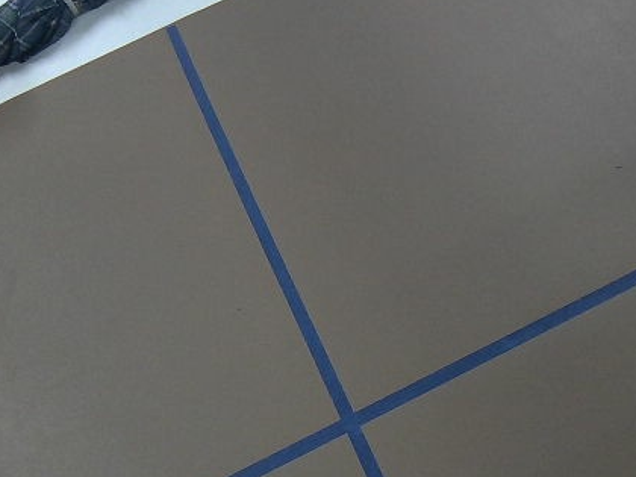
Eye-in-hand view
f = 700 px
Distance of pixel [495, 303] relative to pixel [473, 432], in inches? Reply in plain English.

3.6 inches or so.

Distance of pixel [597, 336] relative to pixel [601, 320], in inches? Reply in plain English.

0.5 inches or so.

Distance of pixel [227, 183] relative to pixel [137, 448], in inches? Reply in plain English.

8.3 inches or so.

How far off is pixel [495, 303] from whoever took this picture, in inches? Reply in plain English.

Depth: 19.0 inches.

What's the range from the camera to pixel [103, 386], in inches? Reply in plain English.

Depth: 20.4 inches.

